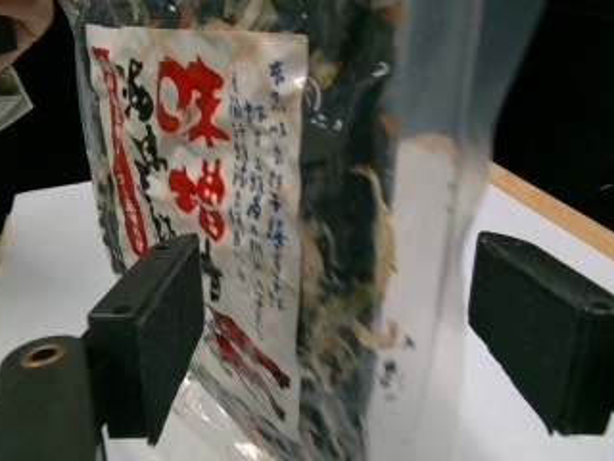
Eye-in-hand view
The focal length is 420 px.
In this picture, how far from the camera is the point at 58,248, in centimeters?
36.9 cm
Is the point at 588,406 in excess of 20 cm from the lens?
Nope
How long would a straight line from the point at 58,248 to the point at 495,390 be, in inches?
14.5 in
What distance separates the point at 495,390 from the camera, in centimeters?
26.7 cm
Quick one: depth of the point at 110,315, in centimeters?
6.5 cm
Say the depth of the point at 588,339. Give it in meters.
0.068 m
